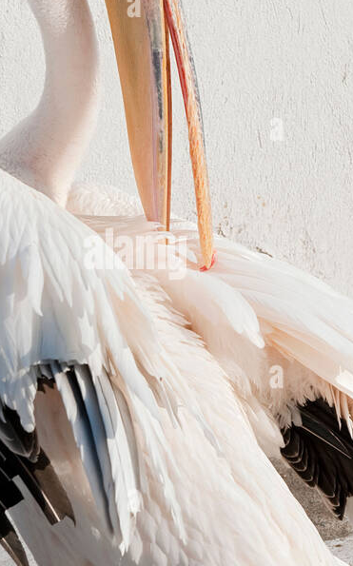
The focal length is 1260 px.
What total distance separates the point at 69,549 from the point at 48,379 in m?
0.47

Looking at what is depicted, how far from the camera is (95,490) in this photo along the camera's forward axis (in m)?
2.15

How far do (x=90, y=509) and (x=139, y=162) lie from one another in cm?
70

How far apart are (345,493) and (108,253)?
999mm

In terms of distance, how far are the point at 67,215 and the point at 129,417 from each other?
0.37 meters

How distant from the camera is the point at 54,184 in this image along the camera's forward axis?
2640 millimetres

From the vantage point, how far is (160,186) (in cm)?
247

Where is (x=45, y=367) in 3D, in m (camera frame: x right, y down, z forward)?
(-0.22, 0.14, 2.09)

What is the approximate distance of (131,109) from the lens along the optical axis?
2540 millimetres

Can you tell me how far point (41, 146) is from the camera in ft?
8.63

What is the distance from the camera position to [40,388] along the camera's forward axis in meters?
2.17

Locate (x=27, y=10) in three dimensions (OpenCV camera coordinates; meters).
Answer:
(-0.40, -0.72, 3.33)

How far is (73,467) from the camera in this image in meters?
2.32

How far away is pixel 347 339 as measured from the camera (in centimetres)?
241

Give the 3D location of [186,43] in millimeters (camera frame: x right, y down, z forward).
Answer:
(18, -466, 2451)

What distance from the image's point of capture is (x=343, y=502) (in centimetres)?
286

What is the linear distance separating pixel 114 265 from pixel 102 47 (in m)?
1.60

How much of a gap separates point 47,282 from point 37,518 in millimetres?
570
